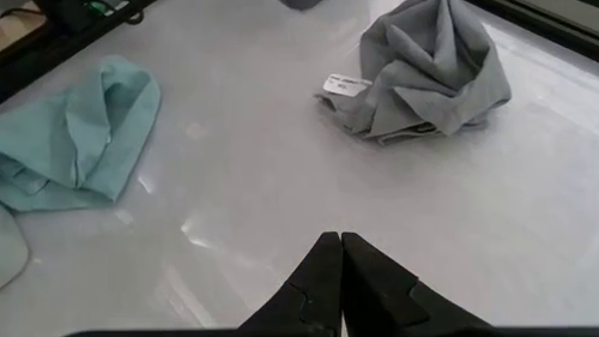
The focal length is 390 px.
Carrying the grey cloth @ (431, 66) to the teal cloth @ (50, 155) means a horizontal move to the left in the frame.
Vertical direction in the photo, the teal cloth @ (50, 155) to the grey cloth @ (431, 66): up.
